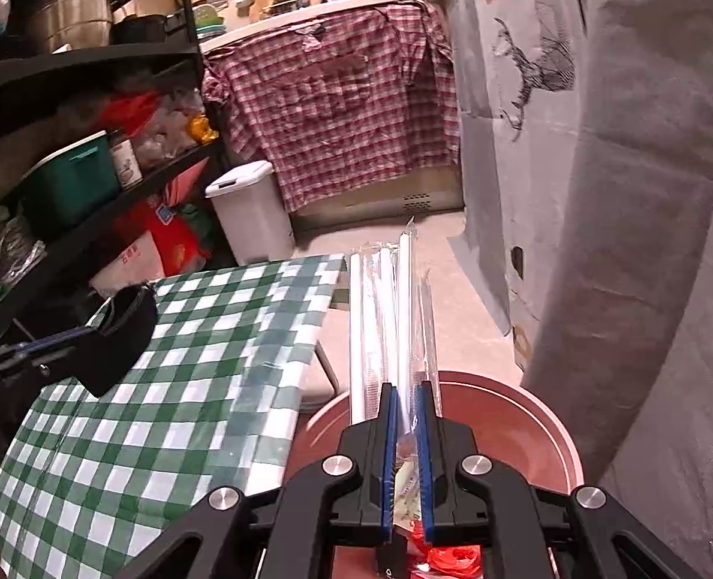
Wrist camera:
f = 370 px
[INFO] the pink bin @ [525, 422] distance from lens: 0.298 metres
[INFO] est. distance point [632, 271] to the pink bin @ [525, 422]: 0.169 metres
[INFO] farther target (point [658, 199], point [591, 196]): point [591, 196]
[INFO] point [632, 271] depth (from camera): 0.211 metres
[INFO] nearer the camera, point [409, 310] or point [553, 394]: point [409, 310]
